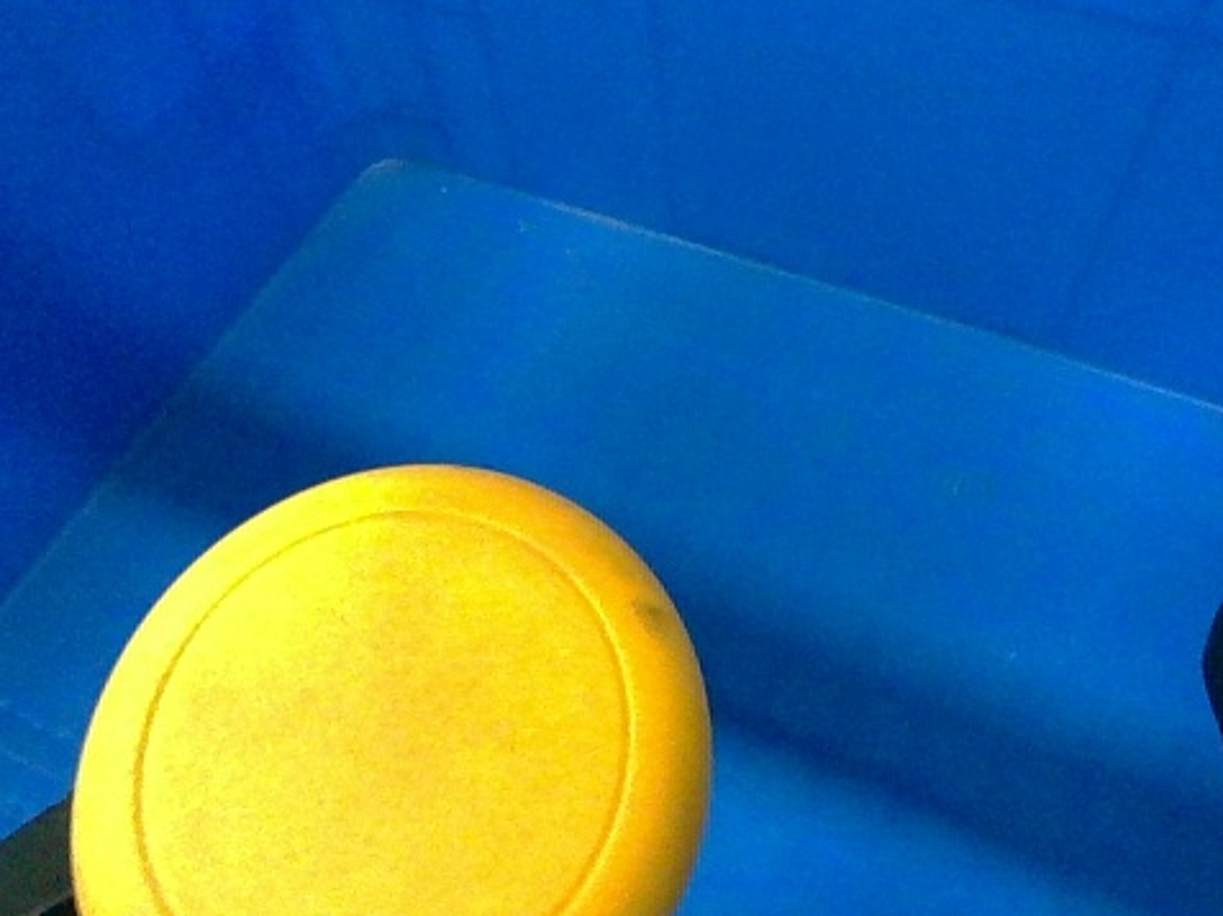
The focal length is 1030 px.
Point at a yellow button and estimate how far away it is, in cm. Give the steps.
Location: (391, 735)
Opposite edges: (91, 728), (711, 728)
Size in the image = 711 - 91 = 620 px
Actual size ≈ 4.1 cm
Depth = focal length · actual size / size in the image = 1030 · 4.1 / 620 = 6.8 cm
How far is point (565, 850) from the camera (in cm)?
6.3
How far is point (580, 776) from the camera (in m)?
0.065
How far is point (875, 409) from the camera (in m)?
0.332
